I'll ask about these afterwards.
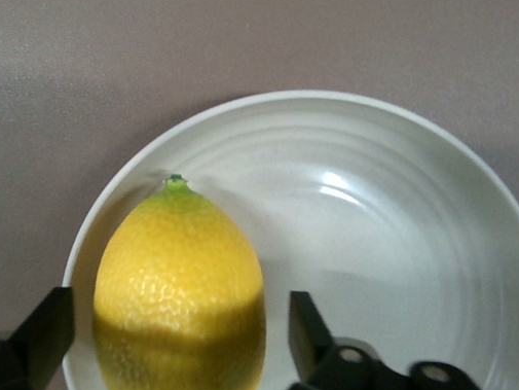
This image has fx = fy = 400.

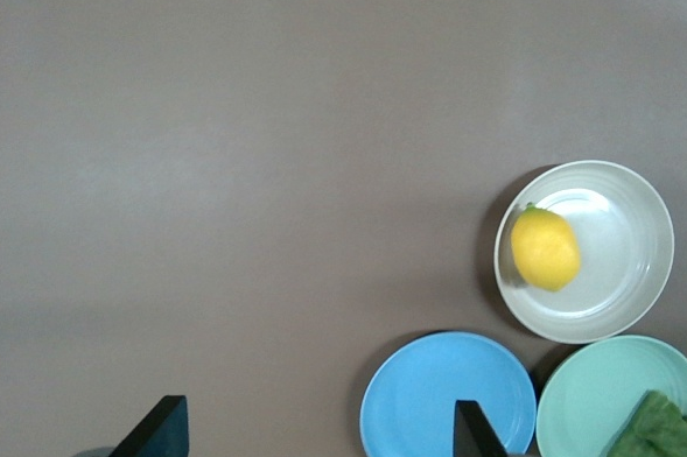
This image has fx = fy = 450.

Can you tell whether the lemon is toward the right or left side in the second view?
Right.
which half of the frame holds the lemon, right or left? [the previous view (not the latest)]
Left.
